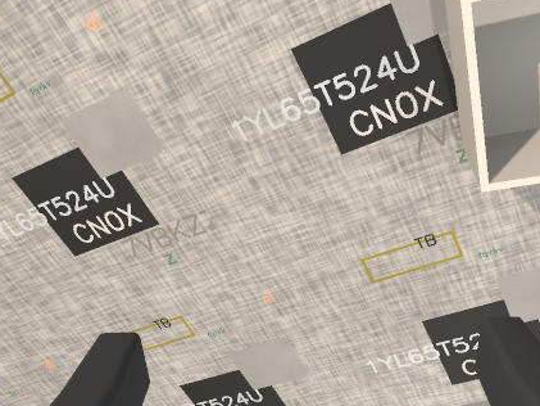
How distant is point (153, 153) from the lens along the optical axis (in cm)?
27.9

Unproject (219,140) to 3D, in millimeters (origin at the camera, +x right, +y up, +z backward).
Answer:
(-26, 34, -267)

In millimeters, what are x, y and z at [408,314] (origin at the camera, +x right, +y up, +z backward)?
(87, -69, -304)

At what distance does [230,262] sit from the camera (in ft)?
1.012

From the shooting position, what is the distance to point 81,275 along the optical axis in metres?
0.336

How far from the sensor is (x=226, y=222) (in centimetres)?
29.4

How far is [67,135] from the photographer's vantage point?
11.14 inches

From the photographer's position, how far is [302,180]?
0.270 meters

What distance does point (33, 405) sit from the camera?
0.417 meters

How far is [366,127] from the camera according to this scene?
0.248 meters

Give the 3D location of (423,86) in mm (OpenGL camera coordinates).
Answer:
(75, 57, -231)

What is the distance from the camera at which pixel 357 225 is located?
278 mm
